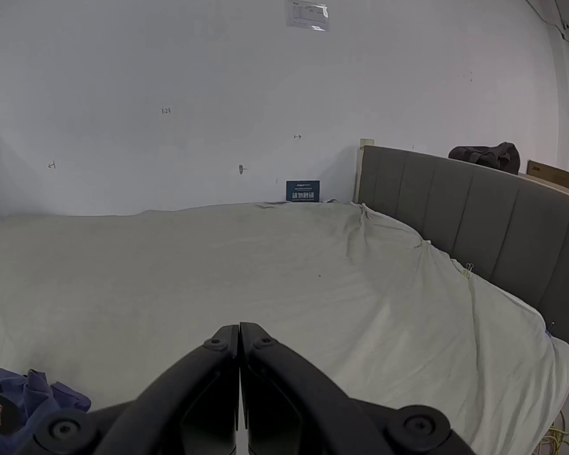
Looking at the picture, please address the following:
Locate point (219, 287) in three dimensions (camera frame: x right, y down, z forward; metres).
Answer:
(-0.143, 0.135, 0.538)

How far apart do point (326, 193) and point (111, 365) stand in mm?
1176

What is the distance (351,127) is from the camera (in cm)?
119.6

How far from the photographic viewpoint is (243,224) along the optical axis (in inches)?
35.26

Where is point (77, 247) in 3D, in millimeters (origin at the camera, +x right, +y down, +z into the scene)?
(-669, 75, 620)

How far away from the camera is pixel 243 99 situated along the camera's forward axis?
1.017m

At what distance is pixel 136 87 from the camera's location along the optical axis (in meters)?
0.858

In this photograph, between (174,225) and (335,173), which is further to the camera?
(335,173)

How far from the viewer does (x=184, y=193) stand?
42.85 inches

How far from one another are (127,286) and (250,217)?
56.0 centimetres

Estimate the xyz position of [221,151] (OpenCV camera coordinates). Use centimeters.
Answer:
(-28.2, -34.5, 107.2)

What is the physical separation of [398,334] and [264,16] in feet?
4.249

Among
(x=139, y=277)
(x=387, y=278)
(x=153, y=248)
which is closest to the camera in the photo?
(x=139, y=277)

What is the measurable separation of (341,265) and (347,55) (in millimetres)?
1053

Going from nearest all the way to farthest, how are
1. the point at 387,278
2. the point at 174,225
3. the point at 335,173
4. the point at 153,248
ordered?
the point at 387,278 → the point at 153,248 → the point at 174,225 → the point at 335,173

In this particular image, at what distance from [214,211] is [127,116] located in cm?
60.4

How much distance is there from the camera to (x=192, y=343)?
0.381 metres

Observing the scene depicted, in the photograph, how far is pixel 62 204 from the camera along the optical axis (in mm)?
920

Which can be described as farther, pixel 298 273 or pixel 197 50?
pixel 197 50

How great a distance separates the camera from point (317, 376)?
0.225 ft

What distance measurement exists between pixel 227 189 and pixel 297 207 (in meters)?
0.338

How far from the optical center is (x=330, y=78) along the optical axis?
1.079 m

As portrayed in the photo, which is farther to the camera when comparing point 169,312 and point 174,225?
point 174,225
